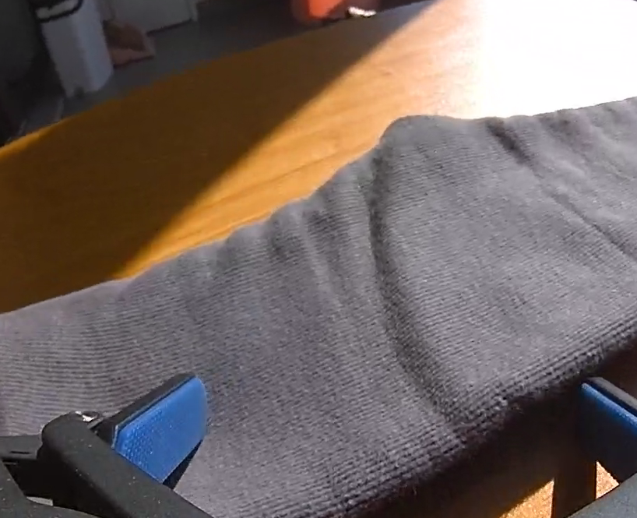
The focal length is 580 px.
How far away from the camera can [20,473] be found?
0.293 feet

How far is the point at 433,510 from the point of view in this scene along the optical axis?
5.88 inches

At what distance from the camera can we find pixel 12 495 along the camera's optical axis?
70 millimetres

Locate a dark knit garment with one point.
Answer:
[426,287]

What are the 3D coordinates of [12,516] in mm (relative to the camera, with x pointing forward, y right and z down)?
(65, -42, 34)

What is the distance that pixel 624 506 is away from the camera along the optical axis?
6.9cm

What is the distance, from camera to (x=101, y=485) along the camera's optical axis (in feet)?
0.25

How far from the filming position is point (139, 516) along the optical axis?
0.233 feet

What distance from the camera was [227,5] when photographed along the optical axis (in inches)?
92.23

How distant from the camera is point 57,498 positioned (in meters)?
0.09
